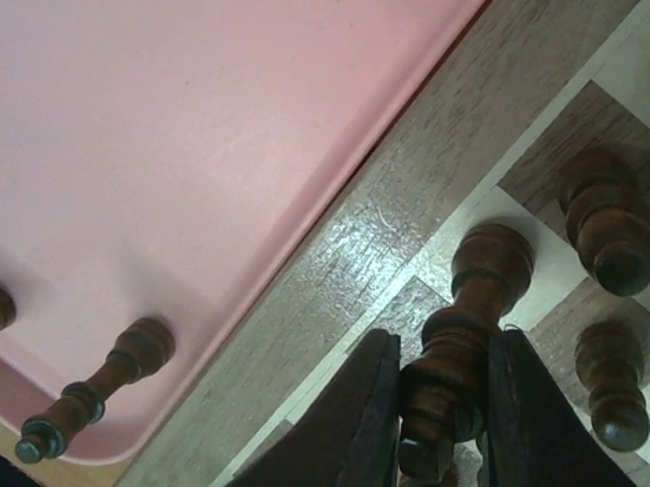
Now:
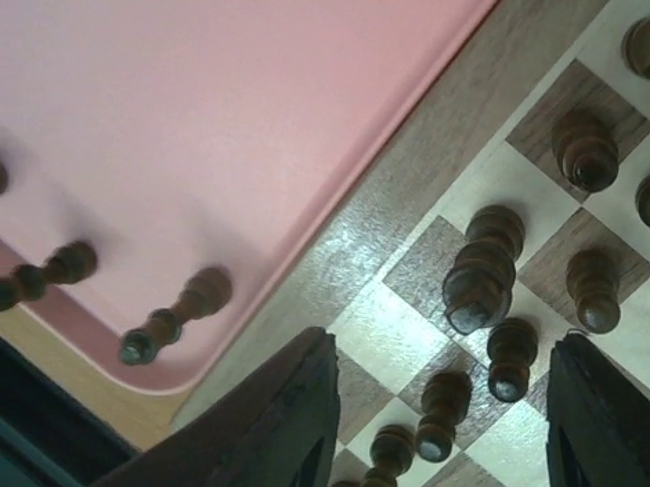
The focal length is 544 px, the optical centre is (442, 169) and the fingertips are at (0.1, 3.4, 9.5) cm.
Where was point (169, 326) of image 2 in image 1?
[86, 406]
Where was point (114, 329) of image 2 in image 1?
[40, 385]
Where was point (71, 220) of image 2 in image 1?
out of view
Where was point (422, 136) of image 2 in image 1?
[389, 178]
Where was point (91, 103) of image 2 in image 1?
out of view
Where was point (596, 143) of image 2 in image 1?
[625, 220]
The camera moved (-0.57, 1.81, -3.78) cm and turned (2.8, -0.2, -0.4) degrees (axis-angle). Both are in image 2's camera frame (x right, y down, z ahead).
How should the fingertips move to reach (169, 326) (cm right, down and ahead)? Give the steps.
Same point in image 1: (86, 406)
Lens distortion: small
Corrected for the turn = (86, 406) rotated by (-2.8, 0.2, 0.4) degrees = (79, 435)
Disparity in y = 435 - 326 = 109 px
Pixels from centre = 435 - 169 = 266 px
Depth = (focal length * move down - pixels from centre * move ahead) / disparity = (544 * 1.81 - 266 * (-3.78)) / 109 = (984.64 - (-1005.48)) / 109 = 1990.12 / 109 = 18.3 cm
Right of the camera: about -9.3 cm
Down from the camera: about 5.4 cm
Offset = (right, down, depth) - fingertips = (-9.3, 5.4, 18.3) - (0.1, 3.4, 9.5) = (-9.4, 2.0, 8.8) cm
Between the fingers? no
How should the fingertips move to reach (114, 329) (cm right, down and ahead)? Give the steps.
Same point in image 1: (40, 385)
Lens distortion: small
Corrected for the turn = (40, 385) rotated by (-2.8, 0.2, 0.4) degrees = (33, 413)
Disparity in y = 413 - 329 = 84 px
Pixels from centre = 413 - 169 = 244 px
Depth = (focal length * move down - pixels from centre * move ahead) / disparity = (544 * 1.81 - 244 * (-3.78)) / 84 = (984.64 - (-922.32)) / 84 = 1906.96 / 84 = 22.7 cm
Right of the camera: about -13.9 cm
Down from the camera: about 6.8 cm
Offset = (right, down, depth) - fingertips = (-13.9, 6.8, 22.7) - (0.1, 3.4, 9.5) = (-14.0, 3.4, 13.2) cm
Between the fingers? no
